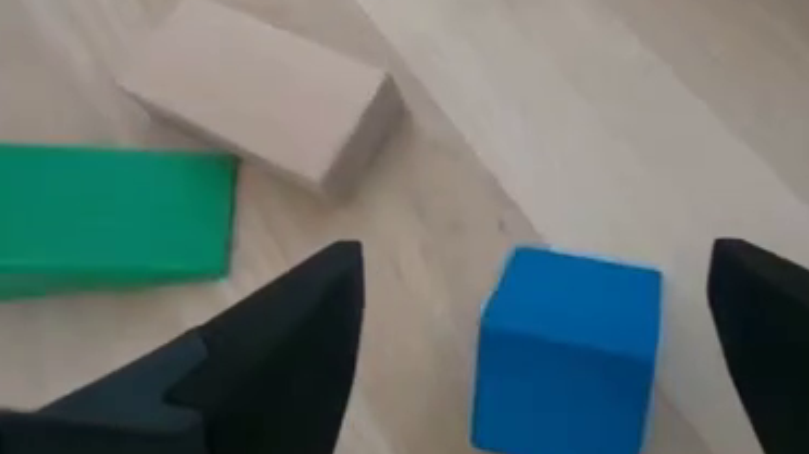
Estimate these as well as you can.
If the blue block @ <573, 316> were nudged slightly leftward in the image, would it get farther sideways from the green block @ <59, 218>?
no
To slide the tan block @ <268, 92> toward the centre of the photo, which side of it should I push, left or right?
left
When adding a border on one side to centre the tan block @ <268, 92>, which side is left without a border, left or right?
right
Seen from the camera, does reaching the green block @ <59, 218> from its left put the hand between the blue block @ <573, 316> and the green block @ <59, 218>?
no
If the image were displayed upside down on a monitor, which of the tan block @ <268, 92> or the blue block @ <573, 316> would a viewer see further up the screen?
the blue block
